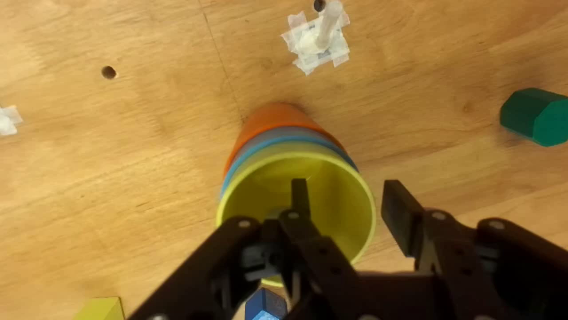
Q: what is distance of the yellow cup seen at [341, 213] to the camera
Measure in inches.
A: Estimated at 7.7 in.
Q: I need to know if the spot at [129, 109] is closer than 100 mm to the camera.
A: Nope.
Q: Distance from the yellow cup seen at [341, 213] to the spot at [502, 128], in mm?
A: ~195 mm
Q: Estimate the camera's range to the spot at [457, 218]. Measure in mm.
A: Looks like 327 mm.
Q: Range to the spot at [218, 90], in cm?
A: 25.4 cm from the camera.
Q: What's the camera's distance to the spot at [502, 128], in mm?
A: Estimated at 289 mm.
